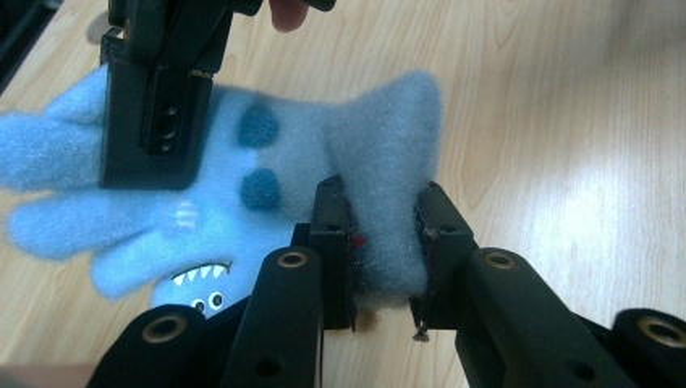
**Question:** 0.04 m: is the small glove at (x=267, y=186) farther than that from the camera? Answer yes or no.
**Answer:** yes

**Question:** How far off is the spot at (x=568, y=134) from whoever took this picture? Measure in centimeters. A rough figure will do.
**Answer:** approx. 23 cm

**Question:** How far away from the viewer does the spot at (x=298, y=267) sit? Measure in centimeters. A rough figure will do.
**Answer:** approx. 7 cm

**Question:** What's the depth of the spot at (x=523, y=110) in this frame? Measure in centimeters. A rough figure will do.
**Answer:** approx. 24 cm

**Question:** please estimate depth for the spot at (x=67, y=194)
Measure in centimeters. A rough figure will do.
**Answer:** approx. 9 cm

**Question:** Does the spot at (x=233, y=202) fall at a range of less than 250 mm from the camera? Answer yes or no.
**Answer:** yes

